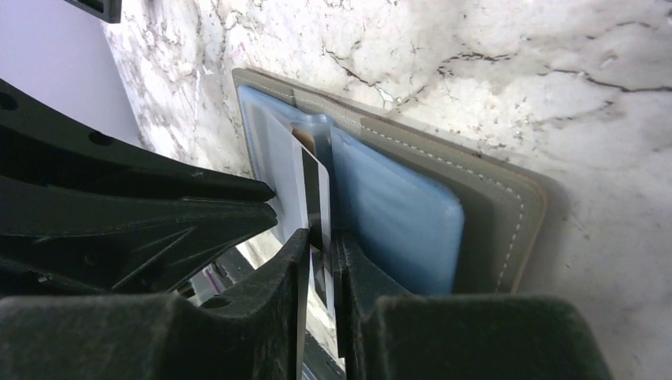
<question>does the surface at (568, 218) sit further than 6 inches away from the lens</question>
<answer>no</answer>
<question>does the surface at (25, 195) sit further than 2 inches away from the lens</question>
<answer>yes</answer>
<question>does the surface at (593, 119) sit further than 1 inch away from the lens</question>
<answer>yes</answer>
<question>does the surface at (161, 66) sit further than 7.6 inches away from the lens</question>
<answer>yes</answer>
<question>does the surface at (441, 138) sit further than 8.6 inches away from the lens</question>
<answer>no</answer>
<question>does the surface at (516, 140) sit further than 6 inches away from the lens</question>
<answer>no</answer>
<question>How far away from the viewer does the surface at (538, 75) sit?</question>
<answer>roughly 2.7 inches</answer>
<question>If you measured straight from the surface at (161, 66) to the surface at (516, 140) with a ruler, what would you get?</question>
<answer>roughly 13.5 inches</answer>
